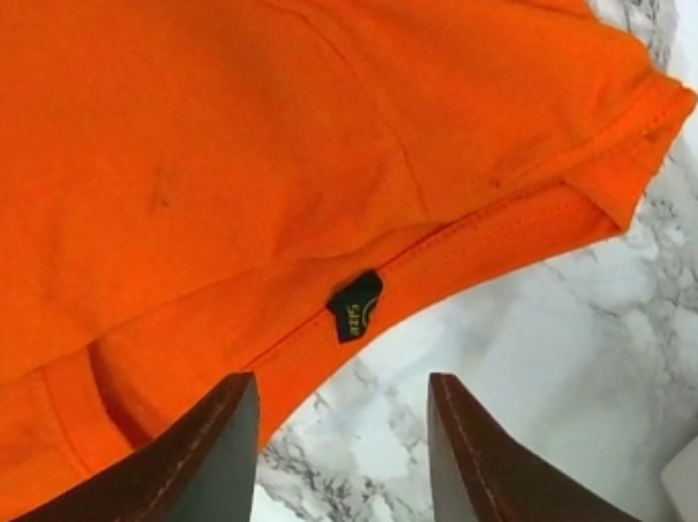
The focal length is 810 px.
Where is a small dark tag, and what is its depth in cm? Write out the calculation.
Position in the image: (353, 303)
Endpoints: (336, 323), (382, 292)
Size in pixels = √((382 - 336)² + (323 - 292)²) = 55 px
Physical size ≈ 1.6 cm
Distance from the camera = focal length · physical size / size in pixels = 810 · 1.6 / 55 = 23.6 cm
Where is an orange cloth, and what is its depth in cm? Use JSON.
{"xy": [93, 76], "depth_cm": 19.7}
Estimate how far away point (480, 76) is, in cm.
20.1
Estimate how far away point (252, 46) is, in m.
0.20
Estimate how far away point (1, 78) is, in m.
0.19
